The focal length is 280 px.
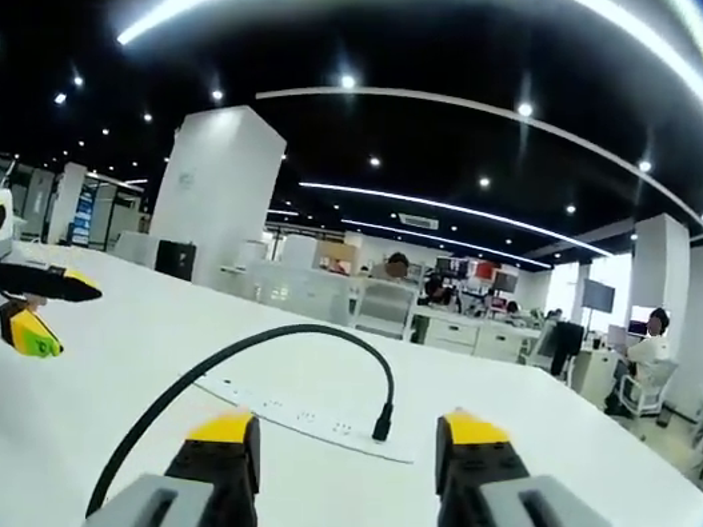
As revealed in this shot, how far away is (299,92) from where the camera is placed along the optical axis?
2.474 meters

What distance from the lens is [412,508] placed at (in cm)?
15.5

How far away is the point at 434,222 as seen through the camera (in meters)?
4.812

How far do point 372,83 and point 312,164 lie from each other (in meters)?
2.356

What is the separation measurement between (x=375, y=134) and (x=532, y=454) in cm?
377.1

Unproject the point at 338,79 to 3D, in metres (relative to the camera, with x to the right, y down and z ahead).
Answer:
(-0.126, -1.907, 2.456)

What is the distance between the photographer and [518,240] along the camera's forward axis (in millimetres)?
4719

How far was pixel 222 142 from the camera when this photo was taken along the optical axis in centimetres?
248.7

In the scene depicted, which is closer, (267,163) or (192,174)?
(192,174)

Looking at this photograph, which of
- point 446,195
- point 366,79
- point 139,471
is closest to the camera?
point 139,471

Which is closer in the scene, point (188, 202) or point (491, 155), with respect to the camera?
point (188, 202)

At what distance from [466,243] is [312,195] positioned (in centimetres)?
291.8

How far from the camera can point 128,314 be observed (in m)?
0.428

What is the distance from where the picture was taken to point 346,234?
17.027 ft

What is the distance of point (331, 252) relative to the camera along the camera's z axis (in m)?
2.840

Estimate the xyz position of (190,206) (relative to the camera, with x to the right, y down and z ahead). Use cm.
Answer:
(-163.9, -60.9, 250.0)

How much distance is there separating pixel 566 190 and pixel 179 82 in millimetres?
5358

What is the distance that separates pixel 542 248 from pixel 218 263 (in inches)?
218.22

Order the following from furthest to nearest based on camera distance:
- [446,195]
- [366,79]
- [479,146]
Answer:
1. [446,195]
2. [479,146]
3. [366,79]

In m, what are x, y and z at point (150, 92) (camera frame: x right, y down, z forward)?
(-2.637, -2.338, 2.500)

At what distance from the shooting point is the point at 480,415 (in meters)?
0.354

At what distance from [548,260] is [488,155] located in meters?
2.953

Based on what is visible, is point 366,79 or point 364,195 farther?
point 364,195
